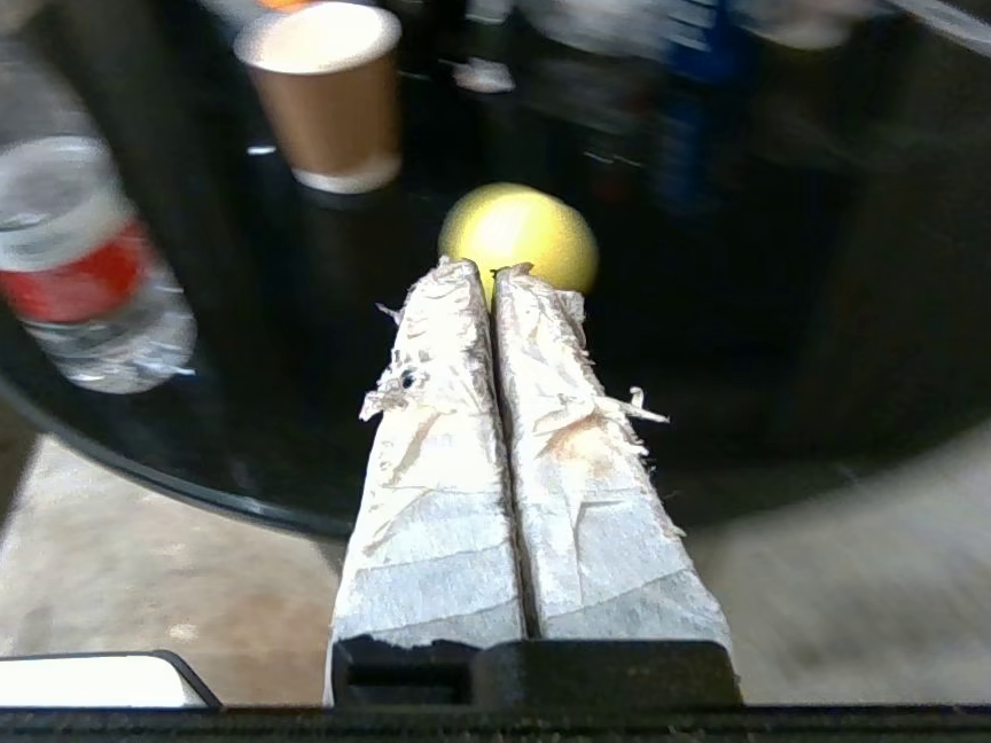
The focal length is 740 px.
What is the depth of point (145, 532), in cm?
82.2
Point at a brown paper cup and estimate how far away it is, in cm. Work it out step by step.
Location: (314, 51)
Endpoints: (316, 4), (318, 188)
Apparent size = √((318 - 316)² + (188 - 4)²) = 184 px
True size ≈ 11.2 cm
Distance = focal length × true size / apparent size = 740 × 11.2 / 184 = 45.0 cm
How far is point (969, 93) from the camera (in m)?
0.467
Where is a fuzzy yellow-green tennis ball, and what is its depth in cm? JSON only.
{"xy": [508, 228], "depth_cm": 35.0}
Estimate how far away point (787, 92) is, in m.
0.493
